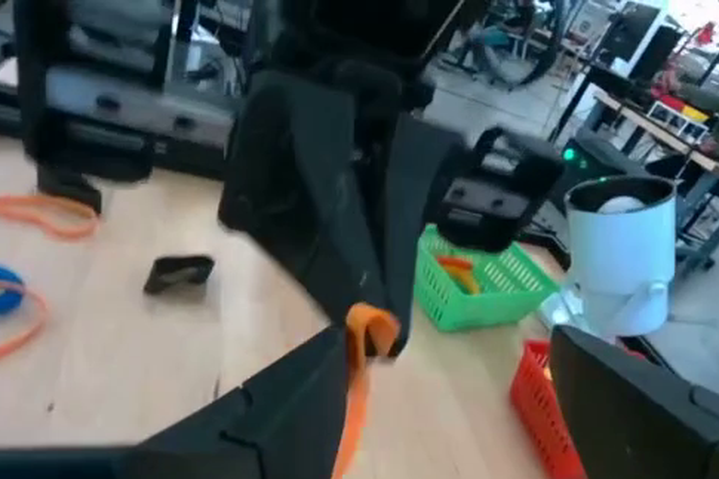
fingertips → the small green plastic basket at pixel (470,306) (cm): 34.6
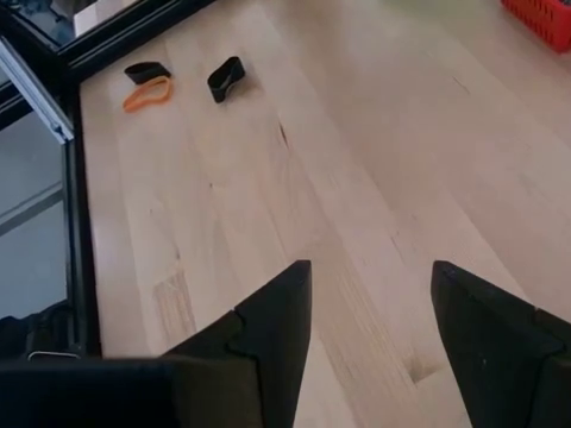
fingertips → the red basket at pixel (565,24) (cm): 30.1
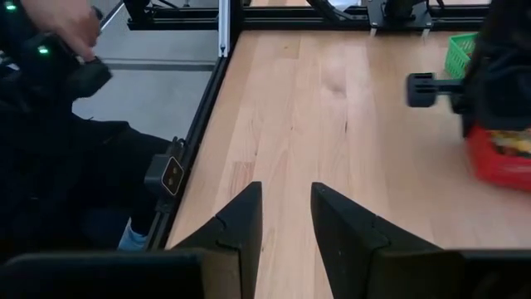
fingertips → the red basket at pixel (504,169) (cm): 36.0
